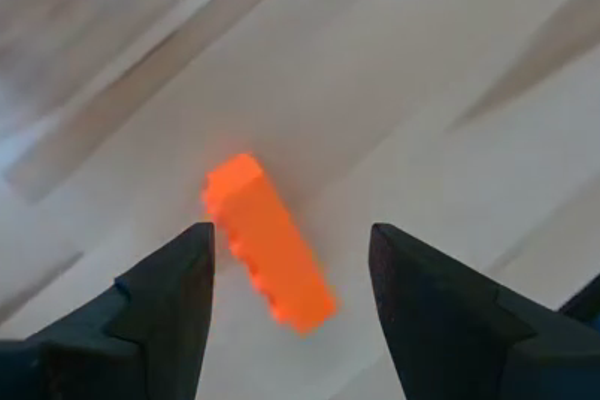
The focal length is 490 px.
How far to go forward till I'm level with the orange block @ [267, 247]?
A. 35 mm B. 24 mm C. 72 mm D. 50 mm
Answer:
C
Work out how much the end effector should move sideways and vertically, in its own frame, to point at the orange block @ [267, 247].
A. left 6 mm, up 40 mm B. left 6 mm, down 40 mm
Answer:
B
